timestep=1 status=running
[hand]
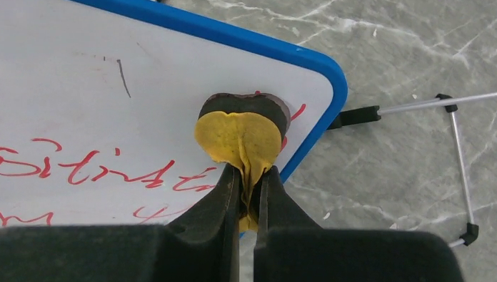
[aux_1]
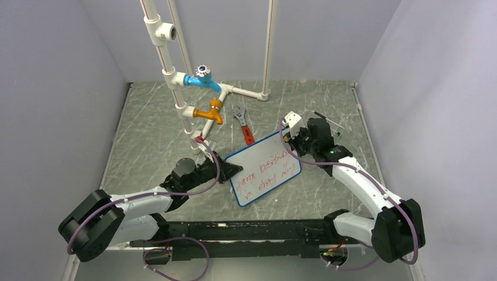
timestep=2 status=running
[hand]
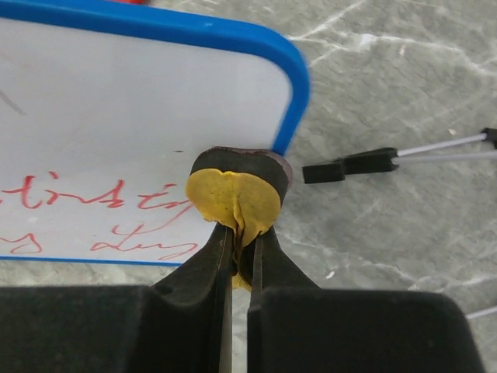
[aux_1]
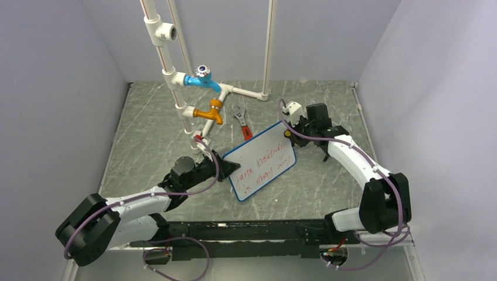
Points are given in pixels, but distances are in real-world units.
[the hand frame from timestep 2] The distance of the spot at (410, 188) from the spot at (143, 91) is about 23.7 cm.
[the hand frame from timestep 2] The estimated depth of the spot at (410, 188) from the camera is 27.0 cm.
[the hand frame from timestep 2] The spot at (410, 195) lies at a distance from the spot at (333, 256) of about 8.1 cm.
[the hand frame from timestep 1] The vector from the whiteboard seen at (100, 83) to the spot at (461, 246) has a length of 37.1 cm.
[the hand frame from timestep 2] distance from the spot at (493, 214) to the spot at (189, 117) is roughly 28.7 cm
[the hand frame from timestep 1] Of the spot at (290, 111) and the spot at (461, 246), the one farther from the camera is the spot at (461, 246).
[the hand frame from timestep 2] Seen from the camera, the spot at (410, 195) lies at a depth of 27.1 cm.
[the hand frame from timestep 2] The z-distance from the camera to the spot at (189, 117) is 11.0 cm.
